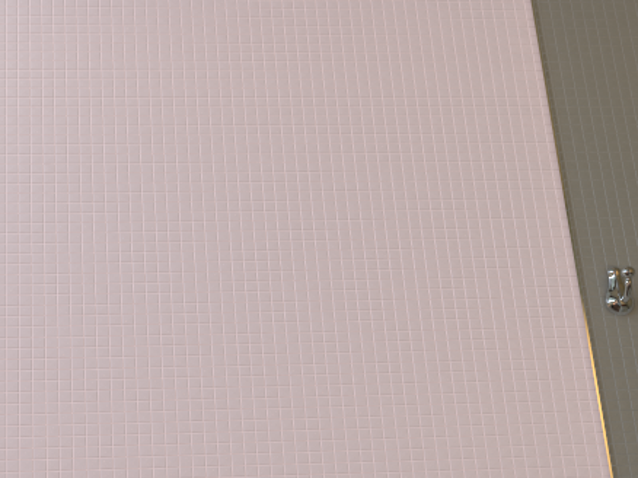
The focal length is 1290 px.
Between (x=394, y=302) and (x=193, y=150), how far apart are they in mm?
428

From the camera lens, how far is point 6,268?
207 cm

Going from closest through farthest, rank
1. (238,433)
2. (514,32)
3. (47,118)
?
1. (238,433)
2. (47,118)
3. (514,32)

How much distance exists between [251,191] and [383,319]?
1.02 ft

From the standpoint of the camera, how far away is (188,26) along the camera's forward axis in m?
2.31

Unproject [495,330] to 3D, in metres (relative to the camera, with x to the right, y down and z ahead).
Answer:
(0.29, 0.15, 2.19)

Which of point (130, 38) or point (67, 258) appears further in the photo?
point (130, 38)

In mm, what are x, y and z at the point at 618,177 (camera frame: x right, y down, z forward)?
(467, -97, 2091)

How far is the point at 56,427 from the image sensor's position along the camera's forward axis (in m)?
2.00

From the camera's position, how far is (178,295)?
83.1 inches

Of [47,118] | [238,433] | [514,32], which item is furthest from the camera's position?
[514,32]

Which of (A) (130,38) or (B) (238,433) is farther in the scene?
(A) (130,38)

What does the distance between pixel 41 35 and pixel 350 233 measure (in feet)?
2.12

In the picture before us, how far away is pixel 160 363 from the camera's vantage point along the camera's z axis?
81.2 inches

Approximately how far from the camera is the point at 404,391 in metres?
2.13

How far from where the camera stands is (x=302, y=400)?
2.09 m

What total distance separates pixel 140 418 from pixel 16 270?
1.05 feet

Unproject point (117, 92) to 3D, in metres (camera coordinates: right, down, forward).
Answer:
(-0.35, -0.26, 2.23)

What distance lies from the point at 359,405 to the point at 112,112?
2.14 ft

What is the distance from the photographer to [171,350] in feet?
6.81

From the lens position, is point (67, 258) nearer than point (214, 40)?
Yes

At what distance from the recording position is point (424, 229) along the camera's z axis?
2239 millimetres

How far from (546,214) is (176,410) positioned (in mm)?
736
